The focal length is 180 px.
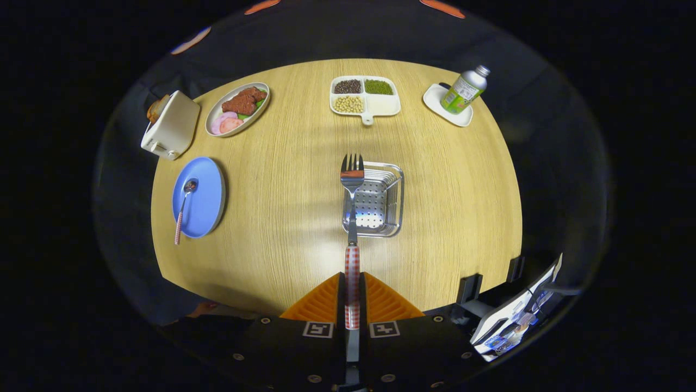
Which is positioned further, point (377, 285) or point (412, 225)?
point (412, 225)

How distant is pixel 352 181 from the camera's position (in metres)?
0.184

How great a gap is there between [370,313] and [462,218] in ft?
1.069

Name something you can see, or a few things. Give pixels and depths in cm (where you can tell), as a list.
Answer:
- green bottle (463, 90): 24.0 cm
- white toaster (171, 126)
- metal cutlery holder (380, 200): 31.1 cm
- fork (352, 179): 18.4 cm
- spoon (190, 186)
- blue plate (206, 204): 30.8 cm

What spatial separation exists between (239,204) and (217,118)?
29.1cm

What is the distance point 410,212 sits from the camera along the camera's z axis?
12.57 inches

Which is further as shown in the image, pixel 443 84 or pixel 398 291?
pixel 443 84

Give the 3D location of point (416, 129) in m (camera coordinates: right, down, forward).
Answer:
(0.137, -0.179, 0.333)

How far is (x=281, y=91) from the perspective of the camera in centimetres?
34.7

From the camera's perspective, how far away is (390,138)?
0.331 m

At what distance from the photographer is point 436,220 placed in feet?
1.047

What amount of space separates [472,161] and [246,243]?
53.0 cm

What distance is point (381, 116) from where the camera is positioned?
1.099ft

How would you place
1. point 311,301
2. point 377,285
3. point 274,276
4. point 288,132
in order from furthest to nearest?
point 288,132 > point 274,276 > point 377,285 > point 311,301

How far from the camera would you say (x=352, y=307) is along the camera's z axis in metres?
0.118

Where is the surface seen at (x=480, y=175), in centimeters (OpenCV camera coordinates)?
(29.3, -7.4, 32.8)

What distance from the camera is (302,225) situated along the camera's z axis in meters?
0.314

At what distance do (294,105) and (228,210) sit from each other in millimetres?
308
